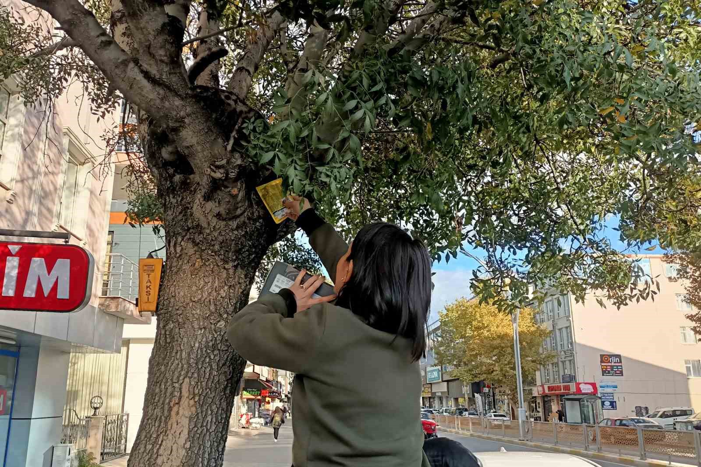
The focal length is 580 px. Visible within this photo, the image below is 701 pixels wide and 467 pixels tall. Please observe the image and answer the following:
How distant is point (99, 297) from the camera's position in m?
11.6

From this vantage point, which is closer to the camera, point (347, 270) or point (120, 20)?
point (347, 270)

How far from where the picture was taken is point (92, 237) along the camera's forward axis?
1141cm

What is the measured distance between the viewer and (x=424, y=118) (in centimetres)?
400

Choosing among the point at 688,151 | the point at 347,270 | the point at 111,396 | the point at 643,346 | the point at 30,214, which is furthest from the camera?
the point at 643,346

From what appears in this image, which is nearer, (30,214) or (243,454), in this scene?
(30,214)

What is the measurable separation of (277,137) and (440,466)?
1.80m

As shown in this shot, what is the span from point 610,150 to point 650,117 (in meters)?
1.73

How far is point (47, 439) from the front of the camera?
10.4 m

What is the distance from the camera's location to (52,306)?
4152mm

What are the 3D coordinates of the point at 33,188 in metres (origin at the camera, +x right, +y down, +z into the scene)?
(-4.85, -0.68, 8.81)

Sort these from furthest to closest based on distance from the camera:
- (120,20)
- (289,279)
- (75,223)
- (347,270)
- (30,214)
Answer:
(75,223) → (30,214) → (120,20) → (289,279) → (347,270)

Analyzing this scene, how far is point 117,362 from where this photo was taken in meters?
17.2

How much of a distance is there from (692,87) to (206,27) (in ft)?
12.4

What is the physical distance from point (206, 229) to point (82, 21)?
1.41 m

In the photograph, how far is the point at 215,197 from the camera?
3426 mm

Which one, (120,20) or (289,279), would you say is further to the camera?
(120,20)

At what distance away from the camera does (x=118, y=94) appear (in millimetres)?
6785

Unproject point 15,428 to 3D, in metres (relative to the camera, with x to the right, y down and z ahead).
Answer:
(-5.59, 3.26, 9.63)

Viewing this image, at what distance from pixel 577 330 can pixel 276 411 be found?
33.5 metres

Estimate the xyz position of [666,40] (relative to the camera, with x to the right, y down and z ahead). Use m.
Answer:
(2.51, -1.53, 4.59)

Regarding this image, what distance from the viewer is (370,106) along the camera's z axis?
10.1 feet

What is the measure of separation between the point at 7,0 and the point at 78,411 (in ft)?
30.9
